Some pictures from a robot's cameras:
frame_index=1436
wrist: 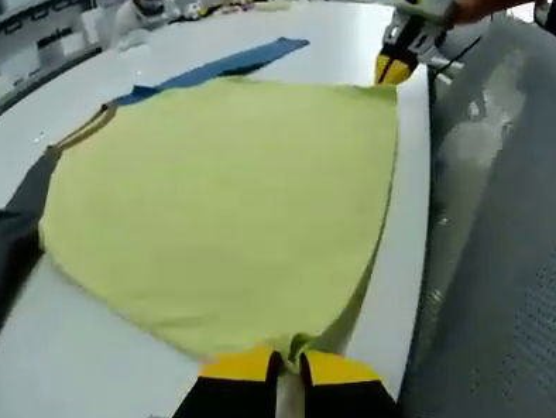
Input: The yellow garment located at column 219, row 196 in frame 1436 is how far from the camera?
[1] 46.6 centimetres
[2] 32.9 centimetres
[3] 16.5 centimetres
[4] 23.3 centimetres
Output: 4
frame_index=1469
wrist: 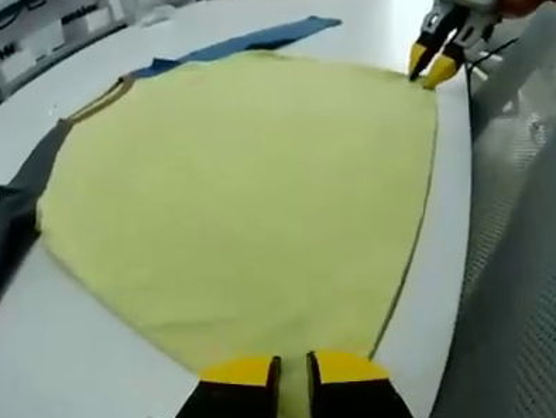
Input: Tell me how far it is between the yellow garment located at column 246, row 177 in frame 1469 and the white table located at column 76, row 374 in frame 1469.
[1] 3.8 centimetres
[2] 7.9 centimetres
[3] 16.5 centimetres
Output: 3
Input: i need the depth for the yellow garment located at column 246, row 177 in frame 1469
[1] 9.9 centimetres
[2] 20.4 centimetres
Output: 2
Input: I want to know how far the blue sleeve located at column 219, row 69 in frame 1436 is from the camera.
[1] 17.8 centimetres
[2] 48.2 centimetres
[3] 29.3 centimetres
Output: 2
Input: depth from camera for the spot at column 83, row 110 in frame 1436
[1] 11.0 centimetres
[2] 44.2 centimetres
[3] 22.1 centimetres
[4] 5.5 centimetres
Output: 2
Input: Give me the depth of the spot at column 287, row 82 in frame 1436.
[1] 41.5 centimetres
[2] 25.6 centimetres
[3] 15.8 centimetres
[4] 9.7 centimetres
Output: 1
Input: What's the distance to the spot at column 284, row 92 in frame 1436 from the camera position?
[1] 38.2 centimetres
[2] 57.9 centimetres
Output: 1
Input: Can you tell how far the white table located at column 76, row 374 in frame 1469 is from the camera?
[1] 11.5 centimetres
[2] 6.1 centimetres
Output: 1
